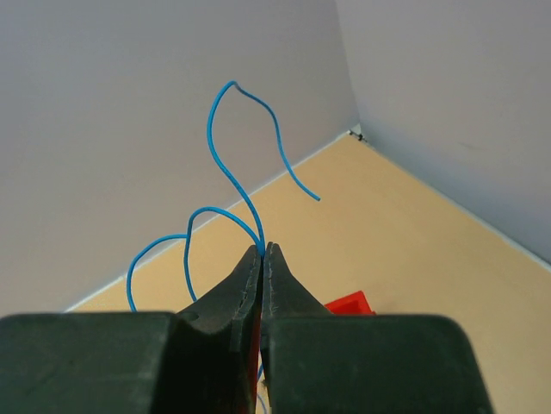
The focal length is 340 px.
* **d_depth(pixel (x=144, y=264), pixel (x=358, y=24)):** 13 centimeters
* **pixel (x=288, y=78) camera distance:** 56 centimeters
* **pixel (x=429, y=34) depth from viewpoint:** 40 centimeters
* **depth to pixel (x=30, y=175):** 46 centimeters
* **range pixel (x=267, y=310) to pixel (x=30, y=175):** 52 centimeters
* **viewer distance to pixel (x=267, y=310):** 8 centimeters
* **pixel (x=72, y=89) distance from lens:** 43 centimeters
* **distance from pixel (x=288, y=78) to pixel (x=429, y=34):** 23 centimeters
